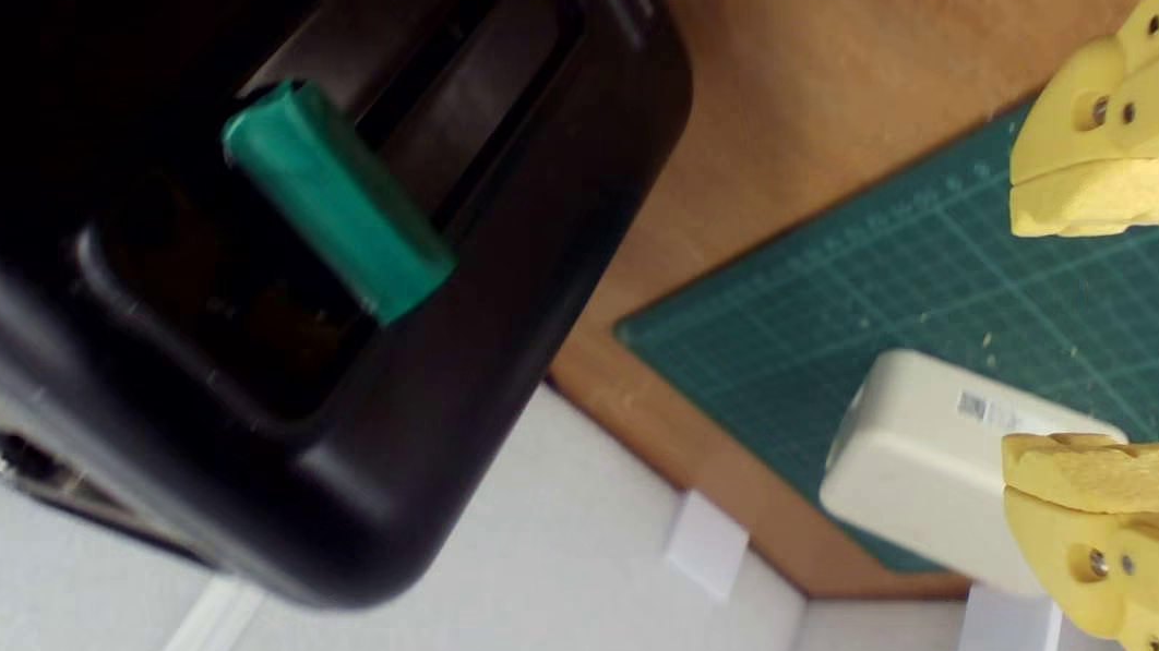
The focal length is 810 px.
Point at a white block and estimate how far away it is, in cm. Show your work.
Location: (708, 542)
Endpoints: (675, 520), (738, 569)
Size in pixels = sqrt((738 - 675)^2 + (569 - 520)^2) = 80 px
Real size: about 8.2 cm
Depth = focal length * real size / size in pixels = 810 * 8.2 / 80 = 83.0 cm
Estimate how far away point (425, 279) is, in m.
0.23
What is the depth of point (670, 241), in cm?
52.2
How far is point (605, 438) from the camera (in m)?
0.77
